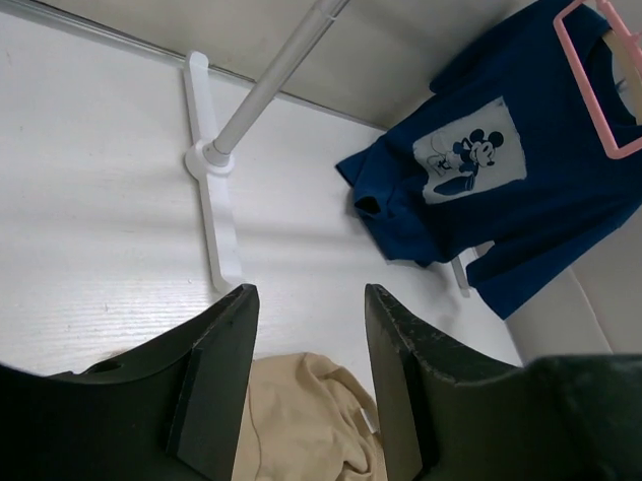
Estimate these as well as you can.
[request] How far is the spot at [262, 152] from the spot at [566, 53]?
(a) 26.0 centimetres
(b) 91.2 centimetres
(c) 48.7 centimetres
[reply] (c) 48.7 centimetres
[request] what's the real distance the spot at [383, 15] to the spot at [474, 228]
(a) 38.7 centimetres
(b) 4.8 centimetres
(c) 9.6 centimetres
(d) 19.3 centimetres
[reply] (a) 38.7 centimetres
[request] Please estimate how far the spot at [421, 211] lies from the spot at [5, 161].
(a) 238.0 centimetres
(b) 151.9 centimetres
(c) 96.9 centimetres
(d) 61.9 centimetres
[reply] (d) 61.9 centimetres
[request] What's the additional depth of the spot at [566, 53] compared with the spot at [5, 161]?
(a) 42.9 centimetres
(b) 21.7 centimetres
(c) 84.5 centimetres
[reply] (b) 21.7 centimetres
